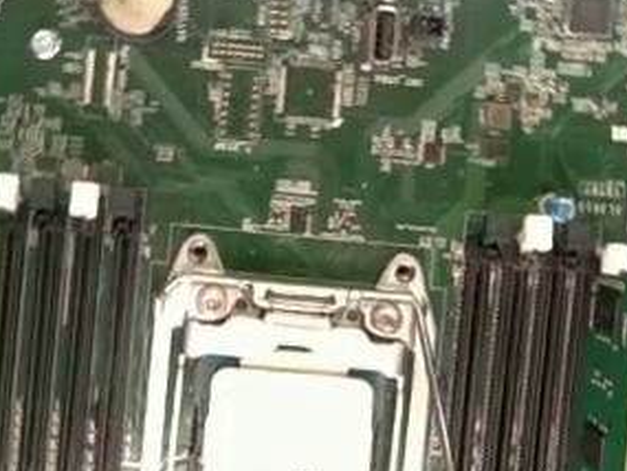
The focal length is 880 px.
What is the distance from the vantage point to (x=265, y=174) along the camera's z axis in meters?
0.235

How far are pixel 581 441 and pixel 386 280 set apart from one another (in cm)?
6.4

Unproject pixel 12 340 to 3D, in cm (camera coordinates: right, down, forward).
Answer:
(-8.0, 2.8, 22.8)

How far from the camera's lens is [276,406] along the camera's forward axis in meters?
0.231

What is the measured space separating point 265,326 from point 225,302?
0.48 inches

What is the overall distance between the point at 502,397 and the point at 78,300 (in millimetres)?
116

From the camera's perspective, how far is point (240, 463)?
231mm

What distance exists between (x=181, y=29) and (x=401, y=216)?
0.078m

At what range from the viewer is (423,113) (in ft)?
0.780

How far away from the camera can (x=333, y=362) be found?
23.4 cm

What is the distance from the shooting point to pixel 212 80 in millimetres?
232

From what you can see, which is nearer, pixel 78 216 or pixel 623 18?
pixel 78 216

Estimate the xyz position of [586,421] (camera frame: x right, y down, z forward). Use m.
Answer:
(0.069, 0.047, 0.235)

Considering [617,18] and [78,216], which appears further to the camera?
[617,18]

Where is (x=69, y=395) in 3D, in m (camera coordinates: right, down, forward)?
(-0.065, 0.042, 0.230)

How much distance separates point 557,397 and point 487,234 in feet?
0.158

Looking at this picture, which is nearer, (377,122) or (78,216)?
(78,216)

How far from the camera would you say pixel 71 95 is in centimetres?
22.8

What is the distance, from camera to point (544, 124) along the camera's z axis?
0.241m

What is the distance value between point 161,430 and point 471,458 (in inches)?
3.28

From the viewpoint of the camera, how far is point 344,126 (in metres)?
0.236
